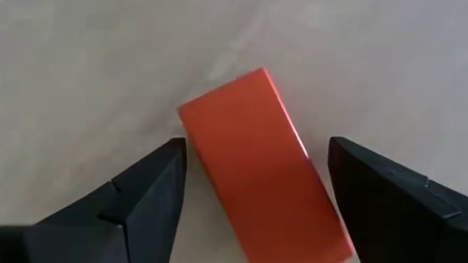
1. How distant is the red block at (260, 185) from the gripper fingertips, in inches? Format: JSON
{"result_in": 0.6}
